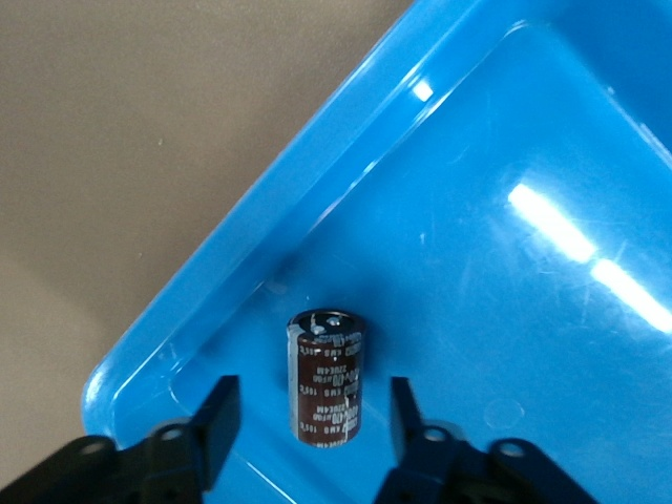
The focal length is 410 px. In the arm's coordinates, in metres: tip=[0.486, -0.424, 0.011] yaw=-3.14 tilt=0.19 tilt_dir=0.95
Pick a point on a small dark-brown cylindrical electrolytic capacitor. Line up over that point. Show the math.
Small dark-brown cylindrical electrolytic capacitor: at (326, 376)
Where the gripper would land: (313, 410)
Error right in the image ≈ 0.008 m
Error up in the image ≈ 0.024 m
Image right, in the arm's axes = (cos(yaw), sin(yaw)) = (cos(-3.14), sin(-3.14)) = (-1.000, -0.002)
Image up, in the arm's axes = (-sin(yaw), cos(yaw)) = (0.002, -1.000)
Move = error right · image right + error up · image up = 0.008 · (-1.000, -0.002) + 0.024 · (0.002, -1.000) = (-0.008, -0.024) m
Goal = tip + move = (0.486, -0.424) + (-0.008, -0.024) = (0.478, -0.448) m
Length of the move = √((-0.008)² + (-0.024)²) = 0.025 m
Already lined up (within 0.02 m)? 0.025 ≥ 0.02, so no
